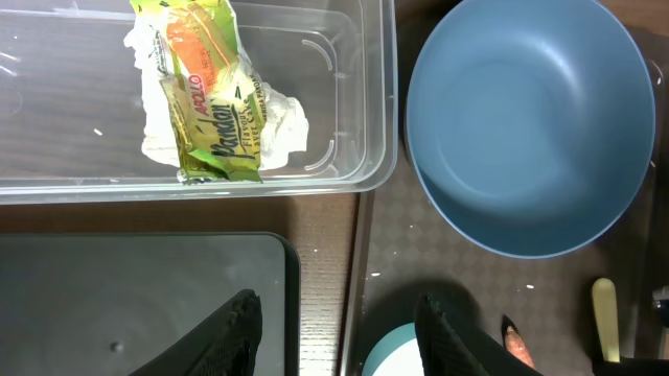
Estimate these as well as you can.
- Measured horizontally, which side edge of the photo is a shorter distance from the green-and-orange wrapper seen at 214,95: right or left?
- Left
- If you swept your gaze across the photo from one side edge to the other, which edge, left or right, should you start from to reach the green-and-orange wrapper seen at 214,95 as early as possible?
- Left
